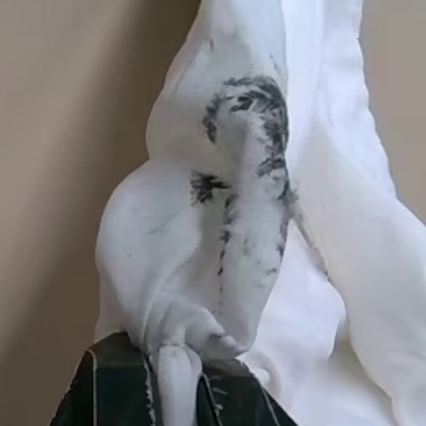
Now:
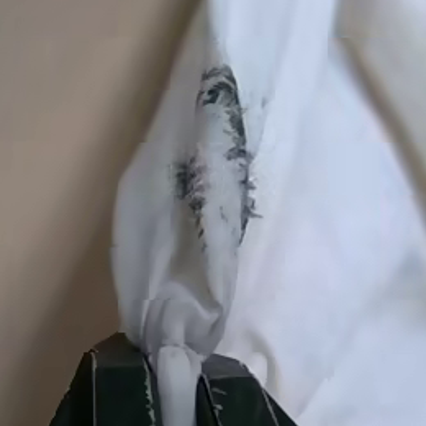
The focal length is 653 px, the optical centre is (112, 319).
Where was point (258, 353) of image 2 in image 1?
out of view
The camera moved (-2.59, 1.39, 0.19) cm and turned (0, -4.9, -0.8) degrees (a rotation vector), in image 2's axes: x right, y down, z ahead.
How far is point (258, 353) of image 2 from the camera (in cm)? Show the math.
Same point in image 1: out of view, so can't triangulate
Depth by eye ≈ 11.5 cm
